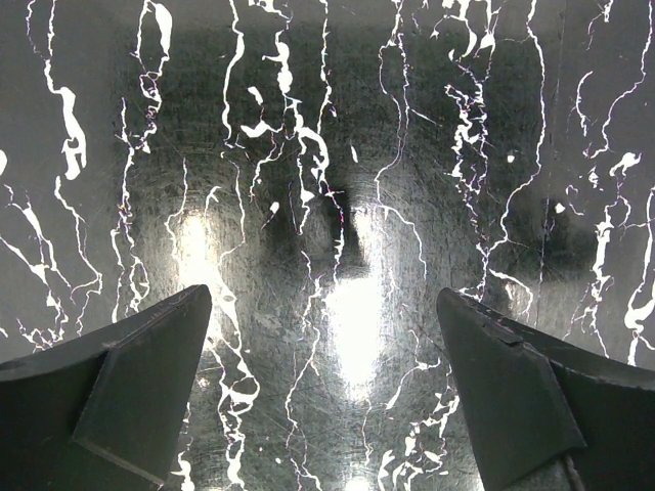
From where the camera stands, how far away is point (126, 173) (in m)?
0.239

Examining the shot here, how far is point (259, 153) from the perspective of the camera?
24.4 centimetres

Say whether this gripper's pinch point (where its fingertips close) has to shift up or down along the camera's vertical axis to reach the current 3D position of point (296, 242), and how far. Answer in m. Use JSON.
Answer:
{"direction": "up", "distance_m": 0.023}

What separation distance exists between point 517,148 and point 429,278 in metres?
0.101

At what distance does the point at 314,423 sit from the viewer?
274mm

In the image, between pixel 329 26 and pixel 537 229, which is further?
pixel 537 229

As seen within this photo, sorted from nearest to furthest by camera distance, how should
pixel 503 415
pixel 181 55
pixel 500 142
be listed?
pixel 503 415 → pixel 181 55 → pixel 500 142

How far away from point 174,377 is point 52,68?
21.3 centimetres

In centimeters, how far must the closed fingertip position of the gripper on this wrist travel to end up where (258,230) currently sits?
11.4

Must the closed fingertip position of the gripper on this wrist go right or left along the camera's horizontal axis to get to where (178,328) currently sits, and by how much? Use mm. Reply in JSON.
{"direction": "left", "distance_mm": 43}

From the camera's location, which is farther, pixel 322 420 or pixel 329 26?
pixel 322 420

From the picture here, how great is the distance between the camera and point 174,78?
233 millimetres

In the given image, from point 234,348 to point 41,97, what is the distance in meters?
0.188

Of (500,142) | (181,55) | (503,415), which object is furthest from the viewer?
(500,142)

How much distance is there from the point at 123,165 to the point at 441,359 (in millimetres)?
240

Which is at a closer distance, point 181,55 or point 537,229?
point 181,55

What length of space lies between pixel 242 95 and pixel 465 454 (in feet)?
0.947

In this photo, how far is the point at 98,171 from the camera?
0.779 feet

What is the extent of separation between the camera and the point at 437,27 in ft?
0.791

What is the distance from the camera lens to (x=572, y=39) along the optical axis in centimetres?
24.9

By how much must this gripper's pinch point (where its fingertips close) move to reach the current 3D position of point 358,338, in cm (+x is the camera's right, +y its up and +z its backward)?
(2.2, -4.0, -11.8)

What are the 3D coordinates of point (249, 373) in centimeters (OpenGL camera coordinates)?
(-5.3, -8.3, -26.4)

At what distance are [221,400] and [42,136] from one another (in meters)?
0.196

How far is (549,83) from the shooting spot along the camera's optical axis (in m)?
0.252

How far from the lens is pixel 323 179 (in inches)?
9.82

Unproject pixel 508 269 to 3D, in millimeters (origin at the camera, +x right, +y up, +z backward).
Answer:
(121, -14, -268)

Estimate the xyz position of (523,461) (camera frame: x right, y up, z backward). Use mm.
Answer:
(43, -47, -88)
